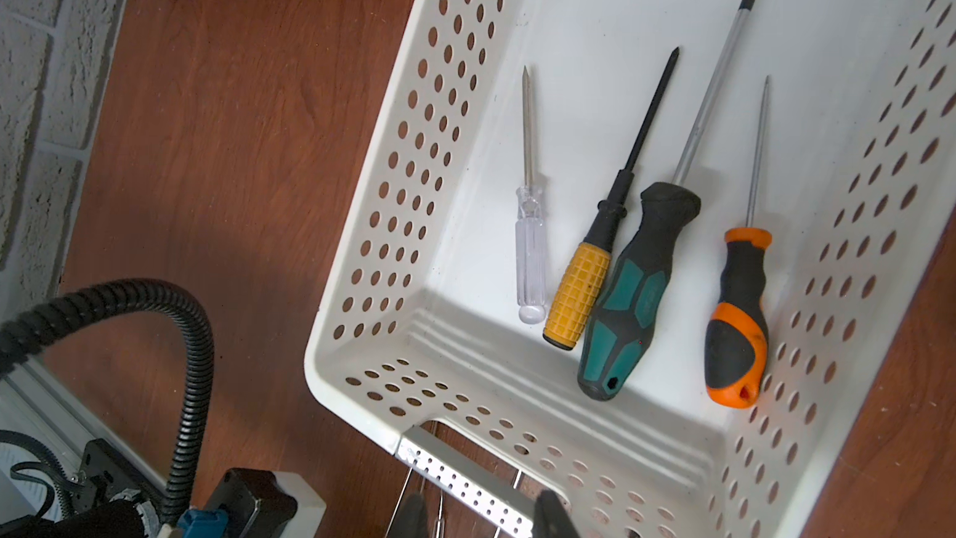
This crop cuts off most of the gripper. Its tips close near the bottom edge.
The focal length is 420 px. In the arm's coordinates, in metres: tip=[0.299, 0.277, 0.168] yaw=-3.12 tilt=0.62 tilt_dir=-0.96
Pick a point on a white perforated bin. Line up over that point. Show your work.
White perforated bin: at (361, 240)
Spot straight below the gripper: (578, 383)
Error right in the picture ≈ -0.097 m
Error up in the picture ≈ 0.074 m
Picture right, in the arm's axes = (cos(yaw), sin(yaw)) = (cos(-3.12), sin(-3.12)) = (-1.000, -0.022)
Picture up, in the arm's axes = (-sin(yaw), cos(yaw)) = (0.022, -1.000)
Move = error right × picture right + error up × picture up = -0.097 × (-1.000, -0.022) + 0.074 × (0.022, -1.000) = (0.099, -0.072) m
Target = tip + move = (0.299, 0.277) + (0.099, -0.072) = (0.398, 0.205) m
Length of the move = √(0.099² + (-0.072)²) = 0.122 m
Lined up already (within 0.02 m)? 0.122 ≥ 0.02, so no
